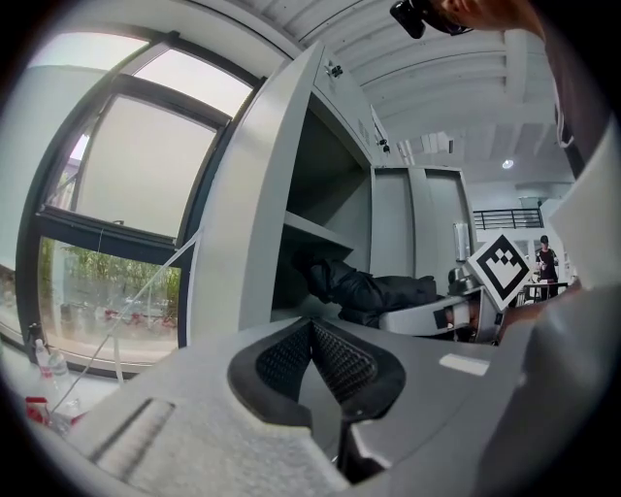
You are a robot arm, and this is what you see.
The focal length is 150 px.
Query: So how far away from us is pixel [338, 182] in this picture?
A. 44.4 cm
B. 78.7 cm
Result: A.
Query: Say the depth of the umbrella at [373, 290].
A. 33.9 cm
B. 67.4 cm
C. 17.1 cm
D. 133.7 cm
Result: C.
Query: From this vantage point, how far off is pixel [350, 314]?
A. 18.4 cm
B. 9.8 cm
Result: A.
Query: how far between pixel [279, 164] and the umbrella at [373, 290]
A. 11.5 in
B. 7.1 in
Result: B.
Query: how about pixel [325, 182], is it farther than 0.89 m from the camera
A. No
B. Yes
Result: A.
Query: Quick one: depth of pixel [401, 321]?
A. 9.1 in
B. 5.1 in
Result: B.
